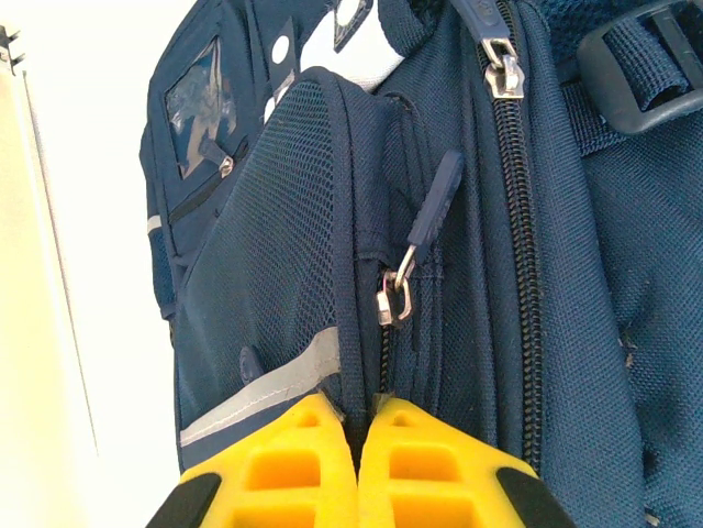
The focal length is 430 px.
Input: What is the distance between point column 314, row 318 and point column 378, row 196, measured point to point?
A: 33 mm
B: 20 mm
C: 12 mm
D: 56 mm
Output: A: 33 mm
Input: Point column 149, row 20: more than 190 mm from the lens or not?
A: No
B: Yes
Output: B: Yes
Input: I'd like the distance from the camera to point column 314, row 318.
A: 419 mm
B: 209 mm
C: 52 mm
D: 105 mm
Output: D: 105 mm
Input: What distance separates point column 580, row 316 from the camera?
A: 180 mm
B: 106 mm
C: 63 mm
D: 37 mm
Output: B: 106 mm
